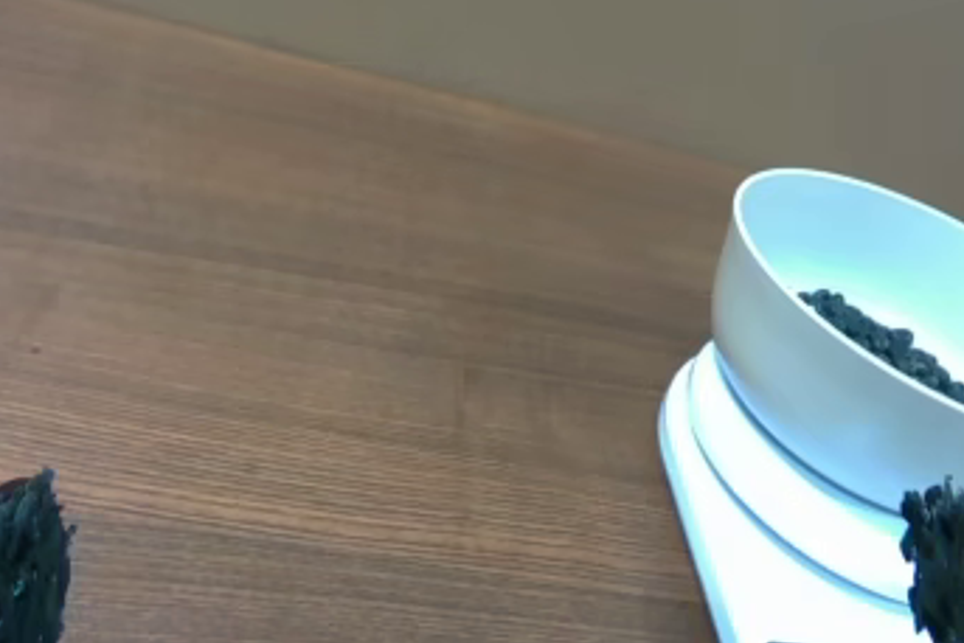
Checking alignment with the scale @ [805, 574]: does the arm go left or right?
I'd say right.
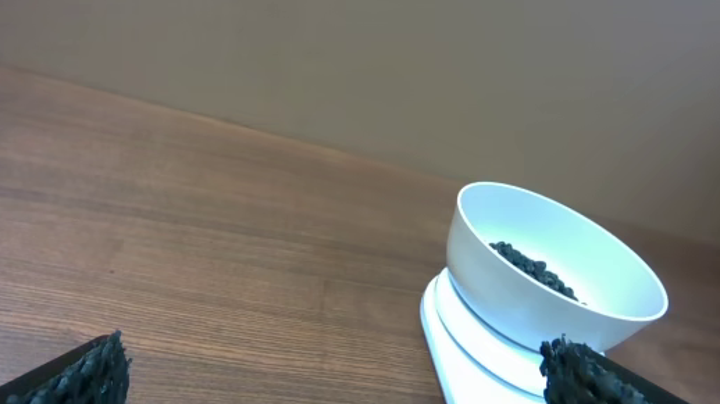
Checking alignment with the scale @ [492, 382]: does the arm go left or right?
I'd say right.
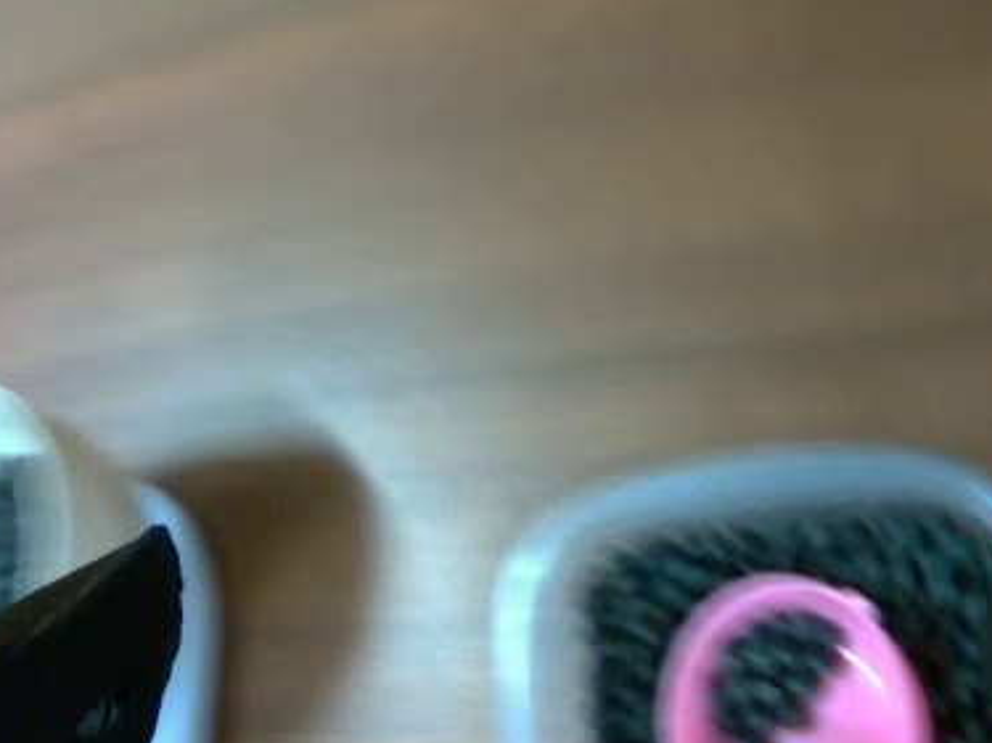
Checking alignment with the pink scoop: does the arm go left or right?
I'd say right.
